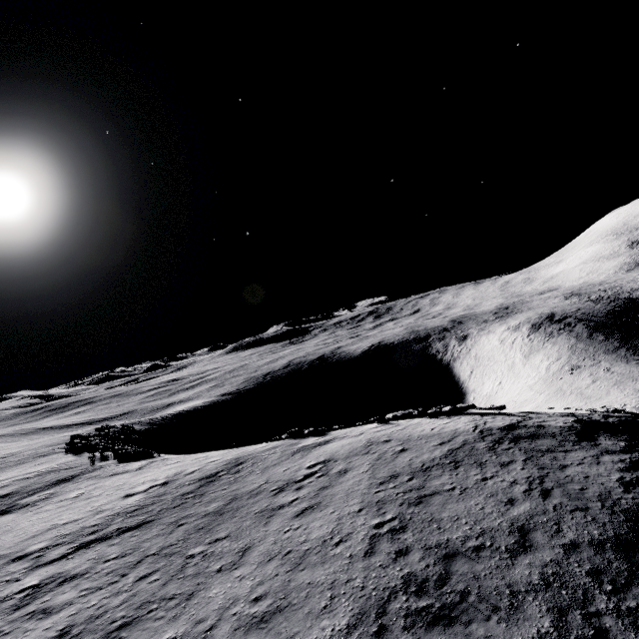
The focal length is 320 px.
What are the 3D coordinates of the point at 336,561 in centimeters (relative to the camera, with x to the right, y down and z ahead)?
(49, 679, 896)

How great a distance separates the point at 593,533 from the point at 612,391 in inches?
1884

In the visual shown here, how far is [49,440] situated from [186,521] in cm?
4675

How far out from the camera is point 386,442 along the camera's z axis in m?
16.3

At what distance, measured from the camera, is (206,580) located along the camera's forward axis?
30.9ft

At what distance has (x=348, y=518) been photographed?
10.7 m

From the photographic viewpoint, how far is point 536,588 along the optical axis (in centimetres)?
714

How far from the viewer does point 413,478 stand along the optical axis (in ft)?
40.7

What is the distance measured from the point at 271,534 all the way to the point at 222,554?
5.36ft

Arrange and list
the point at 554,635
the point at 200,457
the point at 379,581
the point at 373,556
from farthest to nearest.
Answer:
the point at 200,457, the point at 373,556, the point at 379,581, the point at 554,635

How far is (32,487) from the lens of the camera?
23.5m

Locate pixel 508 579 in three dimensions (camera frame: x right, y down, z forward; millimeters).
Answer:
(4423, 6080, 7469)

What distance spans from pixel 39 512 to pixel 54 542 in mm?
5957

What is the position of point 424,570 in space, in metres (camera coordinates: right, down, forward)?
(2.67, 6.37, 8.10)

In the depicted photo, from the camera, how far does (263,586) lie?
28.5 feet

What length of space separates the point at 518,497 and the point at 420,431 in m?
6.81

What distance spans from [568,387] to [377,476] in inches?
2086

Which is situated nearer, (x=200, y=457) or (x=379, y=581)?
(x=379, y=581)

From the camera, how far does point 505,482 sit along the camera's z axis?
11.1 m

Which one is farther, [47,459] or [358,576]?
[47,459]

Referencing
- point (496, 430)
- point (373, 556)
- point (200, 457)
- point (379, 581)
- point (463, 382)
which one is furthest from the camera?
point (463, 382)

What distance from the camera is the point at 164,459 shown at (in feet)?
77.2
